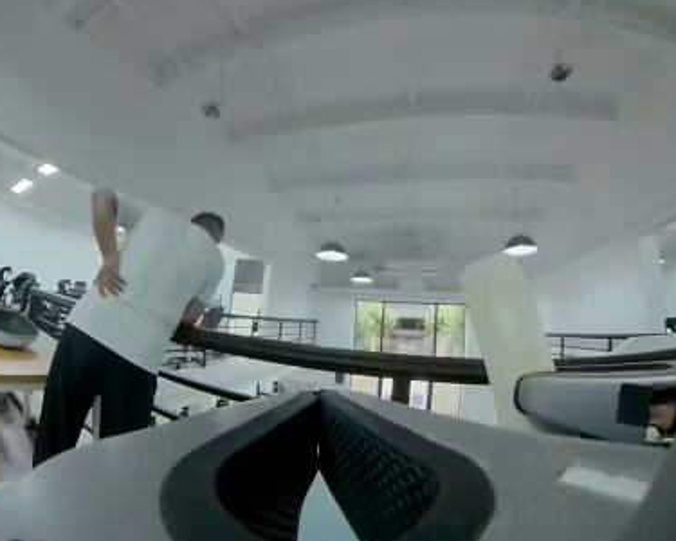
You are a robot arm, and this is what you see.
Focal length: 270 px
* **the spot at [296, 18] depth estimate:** 1.94m
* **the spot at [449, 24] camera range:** 1.88m
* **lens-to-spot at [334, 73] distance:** 2.63m
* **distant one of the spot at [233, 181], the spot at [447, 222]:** The spot at [447, 222]
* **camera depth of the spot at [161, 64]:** 2.24m
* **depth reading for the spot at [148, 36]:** 1.86m
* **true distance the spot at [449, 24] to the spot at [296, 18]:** 1.44m
